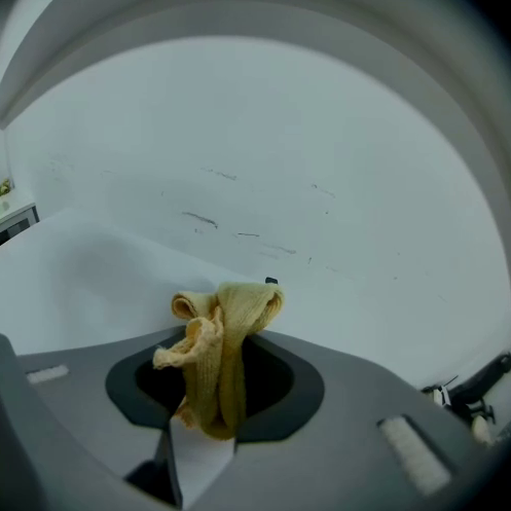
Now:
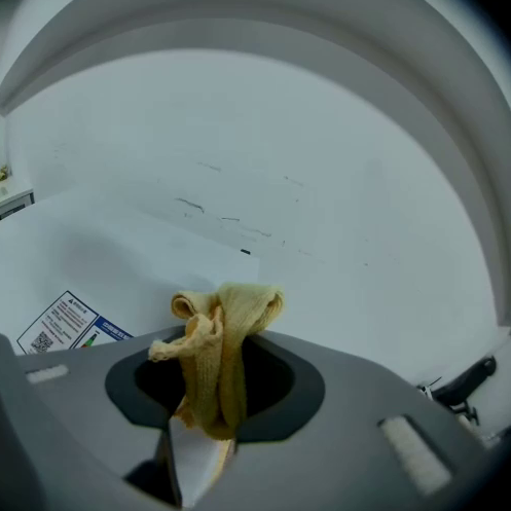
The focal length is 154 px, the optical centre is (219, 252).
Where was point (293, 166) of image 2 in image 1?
[323, 172]
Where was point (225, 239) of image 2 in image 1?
[242, 256]
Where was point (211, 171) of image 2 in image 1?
[224, 180]
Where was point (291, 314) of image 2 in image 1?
[312, 330]
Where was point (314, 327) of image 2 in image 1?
[335, 342]
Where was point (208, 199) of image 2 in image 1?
[221, 213]
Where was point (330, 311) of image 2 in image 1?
[354, 326]
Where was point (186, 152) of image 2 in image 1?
[193, 158]
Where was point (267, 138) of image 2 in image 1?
[292, 139]
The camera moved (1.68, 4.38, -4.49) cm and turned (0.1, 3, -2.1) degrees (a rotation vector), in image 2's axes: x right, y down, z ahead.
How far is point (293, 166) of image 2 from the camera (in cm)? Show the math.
Match in image 1: (323, 172)
Lens distortion: too large to triangulate
Depth by eye ≈ 25.6 cm
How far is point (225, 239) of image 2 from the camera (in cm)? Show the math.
Match in image 1: (242, 256)
Lens distortion: small
Corrected for the turn = (242, 256) rotated by (-0.1, -3, 2.1) degrees = (234, 257)
Disparity in y = 257 − 239 = 18 px
Pixels from centre = 257 − 252 = 5 px
Depth = (focal length × move down − pixels from centre × move ahead) / disparity = (154 × 4.38 − 5 × (-4.49)) / 18 = (674.52 − (-22.45)) / 18 = 696.97 / 18 = 38.7 cm
